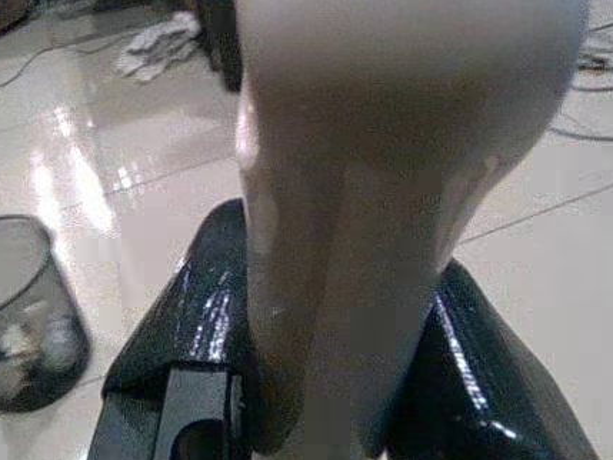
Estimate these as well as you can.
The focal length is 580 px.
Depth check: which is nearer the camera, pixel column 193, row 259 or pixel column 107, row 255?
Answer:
pixel column 193, row 259
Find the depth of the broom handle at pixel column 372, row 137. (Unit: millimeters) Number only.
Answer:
62
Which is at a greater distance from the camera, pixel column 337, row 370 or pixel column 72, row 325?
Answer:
pixel column 72, row 325
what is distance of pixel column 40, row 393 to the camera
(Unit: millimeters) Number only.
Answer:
869
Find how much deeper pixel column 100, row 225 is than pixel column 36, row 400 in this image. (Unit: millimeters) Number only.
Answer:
341
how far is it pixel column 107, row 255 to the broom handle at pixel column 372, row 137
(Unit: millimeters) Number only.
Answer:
1149
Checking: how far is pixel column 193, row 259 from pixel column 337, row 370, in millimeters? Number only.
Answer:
23
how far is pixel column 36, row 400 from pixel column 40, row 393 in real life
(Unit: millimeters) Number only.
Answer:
13
